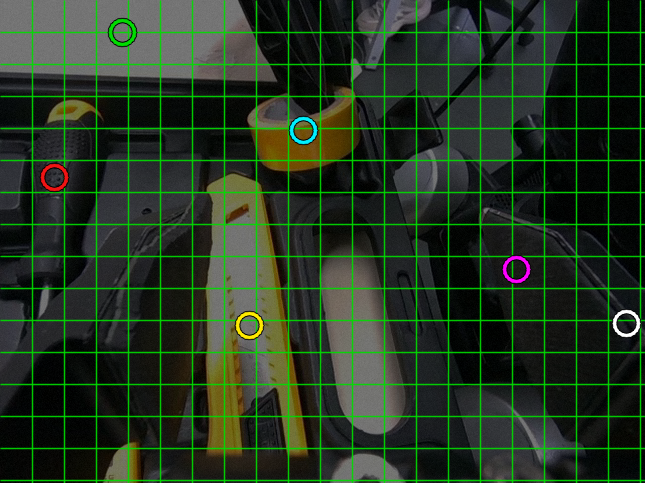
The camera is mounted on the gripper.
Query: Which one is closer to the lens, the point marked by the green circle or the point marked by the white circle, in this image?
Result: The point marked by the white circle.
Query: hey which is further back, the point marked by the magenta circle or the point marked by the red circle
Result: The point marked by the red circle.
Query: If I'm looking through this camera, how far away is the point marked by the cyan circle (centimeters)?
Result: Approx. 16.5 centimetres.
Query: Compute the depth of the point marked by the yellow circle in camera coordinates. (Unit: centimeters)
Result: Approx. 15.0 centimetres.
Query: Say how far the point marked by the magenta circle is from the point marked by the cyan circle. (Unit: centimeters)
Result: Approx. 10.6 centimetres.
